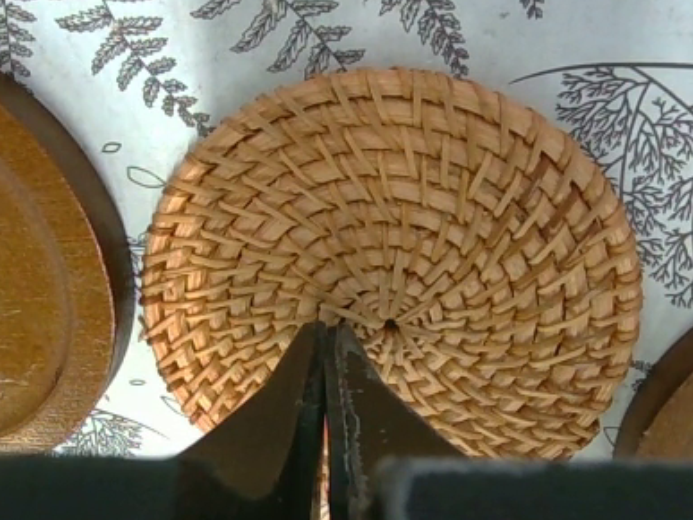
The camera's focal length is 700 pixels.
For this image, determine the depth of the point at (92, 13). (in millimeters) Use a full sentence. Measured from the camera, the point at (92, 13) is 135 millimeters away.
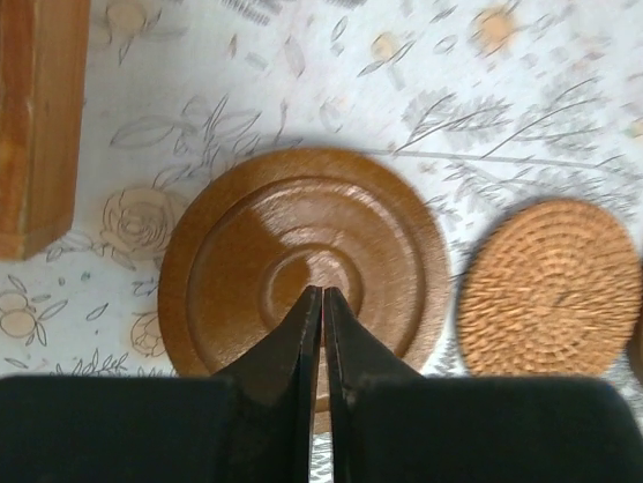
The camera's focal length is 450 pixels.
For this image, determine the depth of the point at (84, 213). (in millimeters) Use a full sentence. Measured from the camera, the point at (84, 213) is 150 millimeters away.
